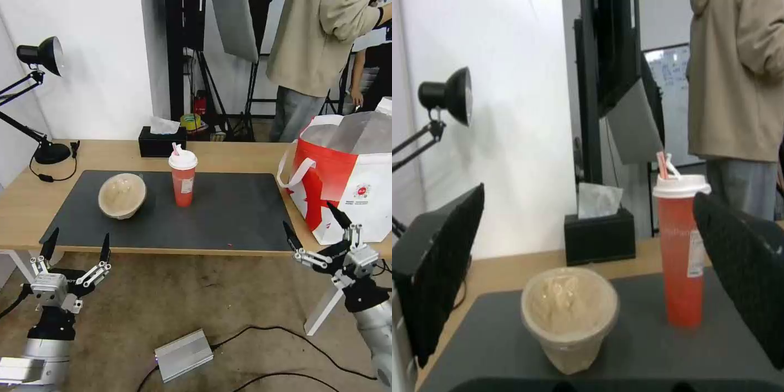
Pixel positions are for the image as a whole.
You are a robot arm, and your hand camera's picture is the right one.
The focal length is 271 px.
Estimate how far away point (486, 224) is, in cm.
94.9
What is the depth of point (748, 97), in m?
1.15
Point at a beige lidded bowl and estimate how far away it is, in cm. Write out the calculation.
Location: (570, 312)
Endpoints: (544, 271), (599, 350)
Size in pixels = sqrt((599 - 544)^2 + (350 - 271)^2) = 96 px
True size ≈ 17.1 cm
Distance from the camera = focal length * true size / size in pixels = 271 * 17.1 / 96 = 48.3 cm
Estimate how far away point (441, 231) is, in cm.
9.4
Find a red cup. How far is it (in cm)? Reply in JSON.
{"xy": [681, 253], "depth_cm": 43.4}
